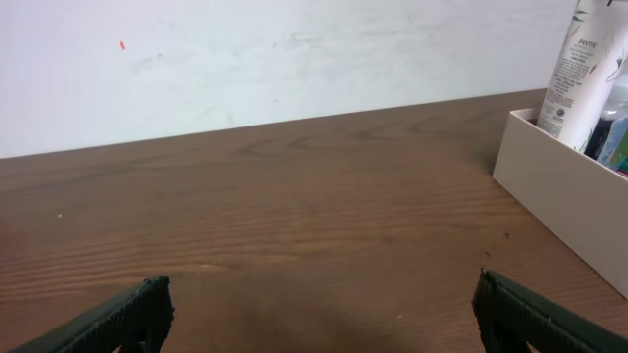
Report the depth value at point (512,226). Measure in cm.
34.0 centimeters.
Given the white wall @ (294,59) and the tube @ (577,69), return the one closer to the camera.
The tube.
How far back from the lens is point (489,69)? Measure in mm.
622 millimeters.
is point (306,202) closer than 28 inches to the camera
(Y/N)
Y.
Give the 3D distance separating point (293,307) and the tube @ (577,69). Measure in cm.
33.7 centimeters.
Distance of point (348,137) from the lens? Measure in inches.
21.3 inches.
